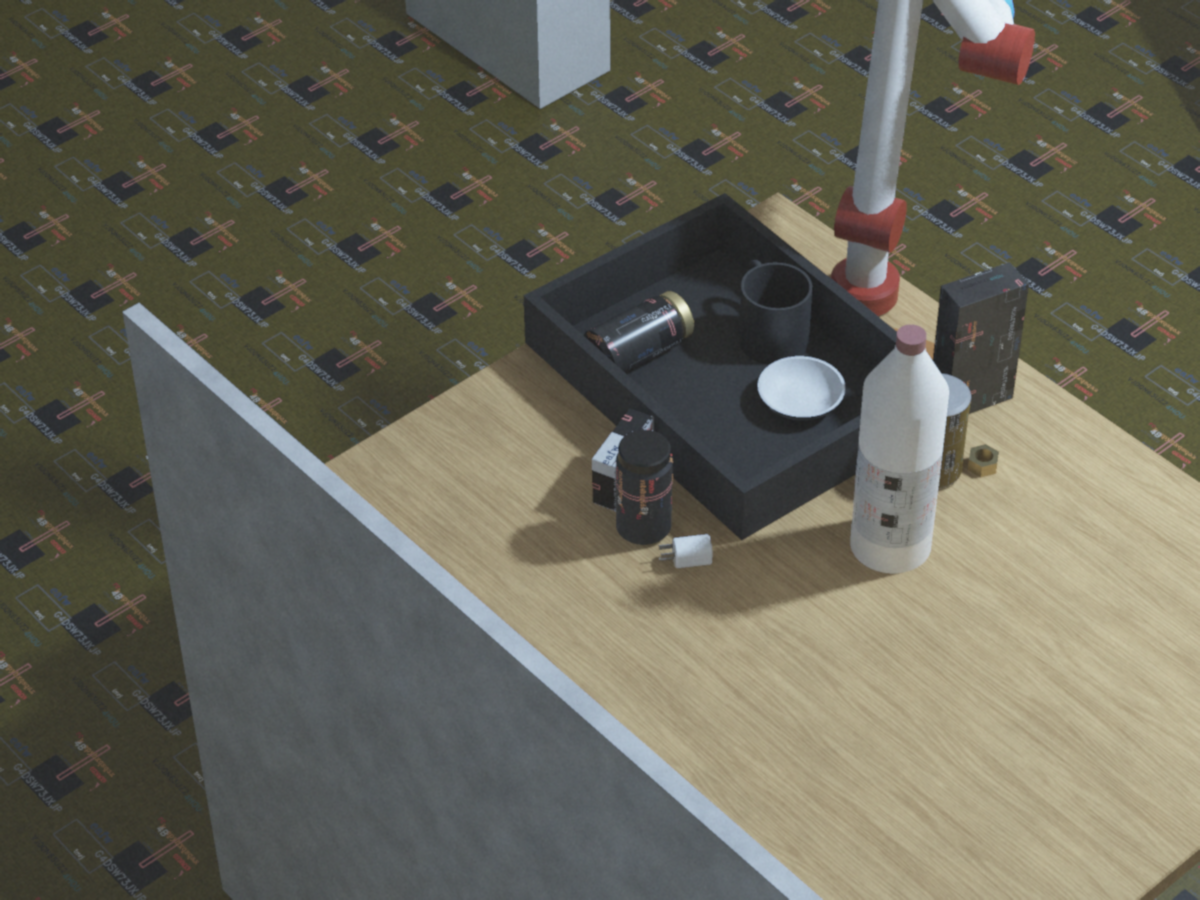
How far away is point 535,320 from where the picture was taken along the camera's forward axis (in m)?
3.20

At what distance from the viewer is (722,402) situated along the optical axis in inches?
124.96

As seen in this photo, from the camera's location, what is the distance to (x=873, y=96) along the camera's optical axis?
10.186ft

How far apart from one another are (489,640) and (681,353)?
0.83m

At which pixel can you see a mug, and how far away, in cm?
[774, 312], 315.9 cm

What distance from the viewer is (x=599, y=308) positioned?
327.9cm

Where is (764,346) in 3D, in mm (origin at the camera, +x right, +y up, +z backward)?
(190, 120, -3199)

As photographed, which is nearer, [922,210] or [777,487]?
[777,487]

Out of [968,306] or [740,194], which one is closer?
[968,306]

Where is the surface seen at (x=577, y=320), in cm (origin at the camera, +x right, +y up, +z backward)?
(-2.7, 15.3, -326.6)

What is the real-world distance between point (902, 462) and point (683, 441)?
27.7cm

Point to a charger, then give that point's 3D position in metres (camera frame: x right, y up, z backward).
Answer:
[688,551], at (0.095, -0.109, -2.978)

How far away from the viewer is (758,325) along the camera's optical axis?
10.436 feet

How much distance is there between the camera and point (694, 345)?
3.24 m

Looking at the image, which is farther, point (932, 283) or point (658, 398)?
point (932, 283)

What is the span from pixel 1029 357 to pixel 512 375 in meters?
1.19

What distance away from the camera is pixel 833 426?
3.15 metres

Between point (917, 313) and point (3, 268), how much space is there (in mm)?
1650

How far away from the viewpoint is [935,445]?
2.87 meters
